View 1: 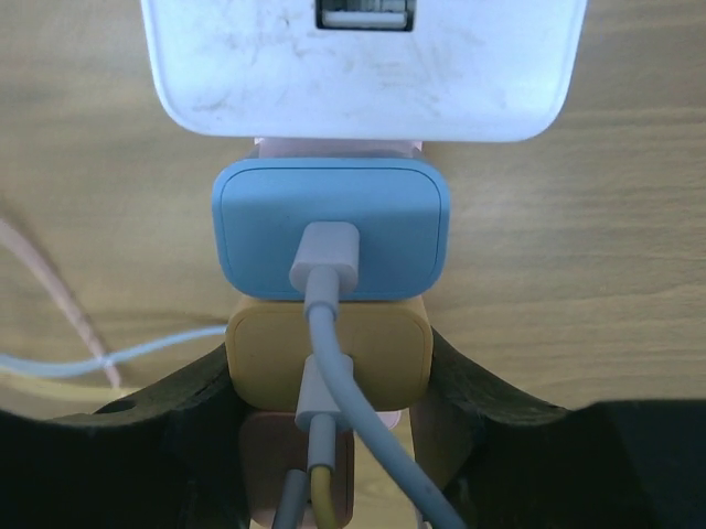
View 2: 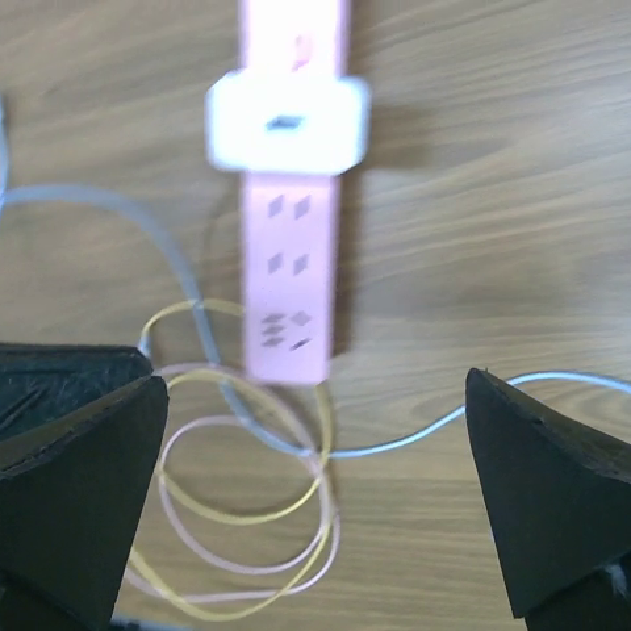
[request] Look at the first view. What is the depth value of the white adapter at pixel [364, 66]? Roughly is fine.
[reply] 7cm.
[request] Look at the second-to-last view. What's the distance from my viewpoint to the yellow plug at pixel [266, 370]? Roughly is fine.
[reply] 10cm.
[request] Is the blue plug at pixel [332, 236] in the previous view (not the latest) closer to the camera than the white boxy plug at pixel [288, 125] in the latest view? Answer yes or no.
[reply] Yes.
